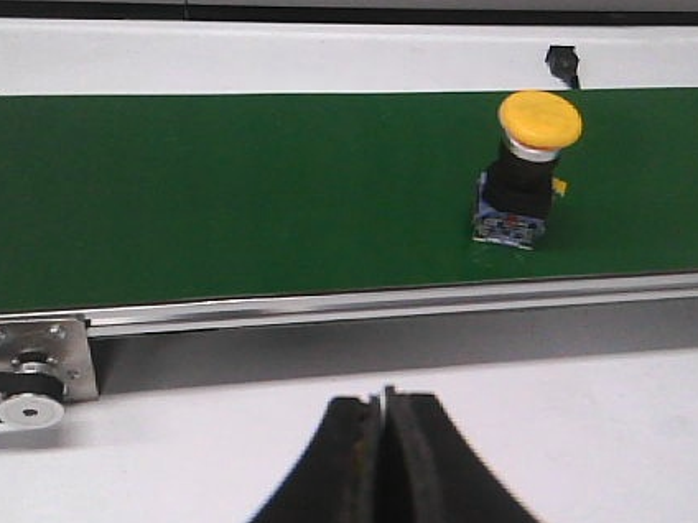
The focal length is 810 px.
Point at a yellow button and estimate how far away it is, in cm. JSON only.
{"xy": [539, 119], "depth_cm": 37.6}
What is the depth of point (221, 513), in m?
0.372
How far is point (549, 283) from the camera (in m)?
0.396
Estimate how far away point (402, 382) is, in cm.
43.2
